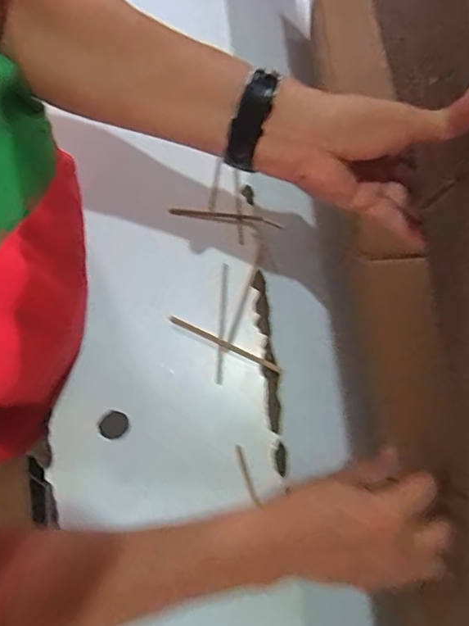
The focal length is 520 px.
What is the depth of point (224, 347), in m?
0.449
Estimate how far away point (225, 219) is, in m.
0.474
